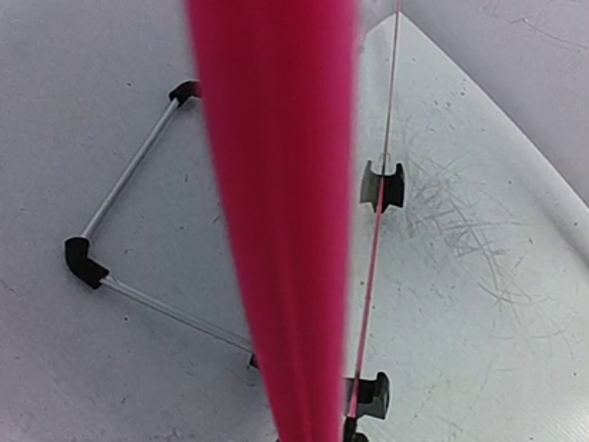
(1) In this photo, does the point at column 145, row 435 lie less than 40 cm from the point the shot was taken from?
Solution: Yes.
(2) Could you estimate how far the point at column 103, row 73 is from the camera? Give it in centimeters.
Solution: 28.6 cm.
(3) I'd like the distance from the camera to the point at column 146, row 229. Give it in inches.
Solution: 9.6 in.
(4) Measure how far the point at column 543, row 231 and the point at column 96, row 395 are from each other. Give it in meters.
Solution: 0.471 m.
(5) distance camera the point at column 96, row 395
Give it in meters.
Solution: 0.186 m.
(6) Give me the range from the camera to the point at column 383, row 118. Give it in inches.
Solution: 16.8 in.
